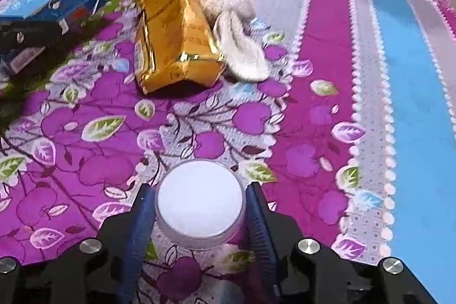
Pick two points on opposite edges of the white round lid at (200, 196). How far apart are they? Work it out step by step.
Real span ≈ 3.9 cm
Edges: (200, 159), (200, 250)
Apparent span = 250 - 159 = 91 px
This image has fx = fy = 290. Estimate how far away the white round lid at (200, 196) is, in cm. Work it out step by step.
Depth = focal length · real span / apparent span = 290 · 3.9 / 91 = 12.4 cm
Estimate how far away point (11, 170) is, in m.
0.141
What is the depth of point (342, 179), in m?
0.136
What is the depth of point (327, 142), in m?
0.152
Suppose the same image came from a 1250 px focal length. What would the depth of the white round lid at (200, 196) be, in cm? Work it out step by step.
Depth = focal length · real span / apparent span = 1250 · 3.9 / 91 = 53.6 cm
